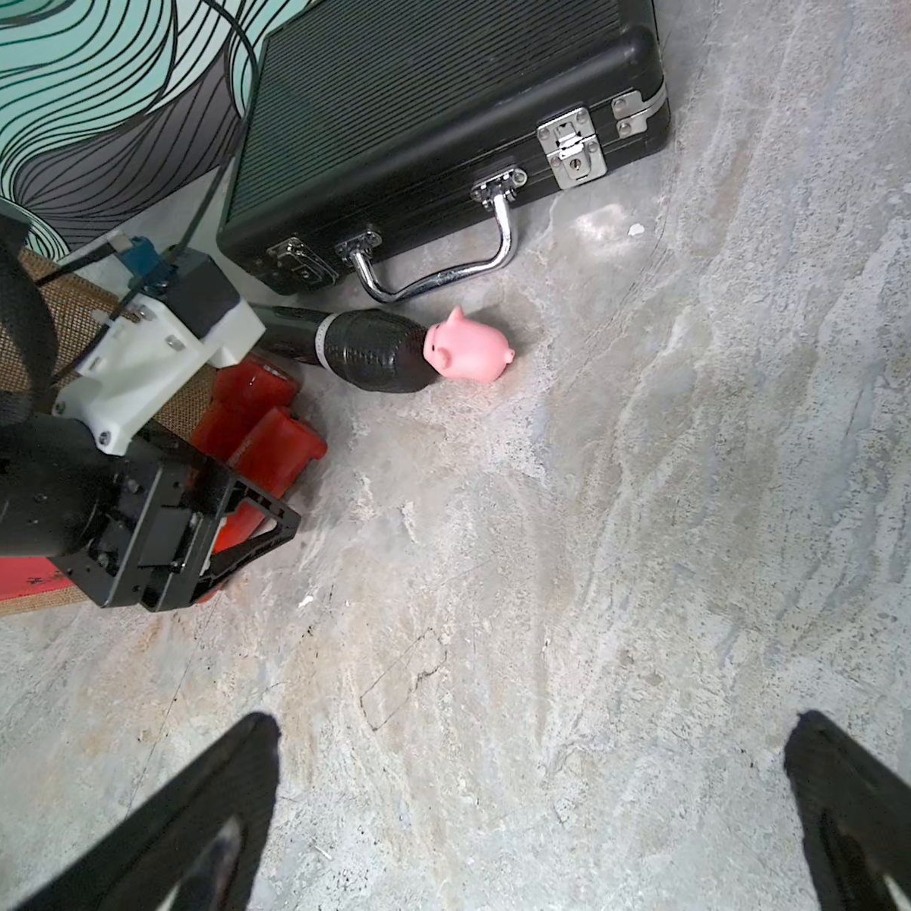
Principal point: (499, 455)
**Question:** Using a camera-centered coordinate system with x right, y down, z forward, where is the tiny pink pig, in cm?
**Answer:** (-2.6, -4.8, 27.0)

